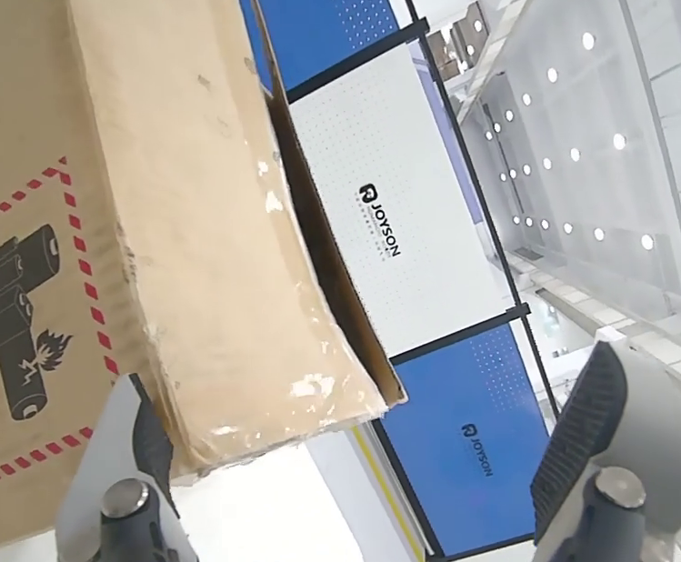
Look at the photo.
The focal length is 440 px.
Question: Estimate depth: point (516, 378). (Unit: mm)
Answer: 2374 mm

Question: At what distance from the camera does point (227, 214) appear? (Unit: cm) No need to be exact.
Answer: 21 cm

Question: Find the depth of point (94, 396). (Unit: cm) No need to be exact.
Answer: 15 cm

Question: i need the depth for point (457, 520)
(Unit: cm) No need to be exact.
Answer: 264 cm

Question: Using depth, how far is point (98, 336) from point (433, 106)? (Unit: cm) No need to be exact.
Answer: 230 cm

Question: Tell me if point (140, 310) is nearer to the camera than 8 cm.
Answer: No

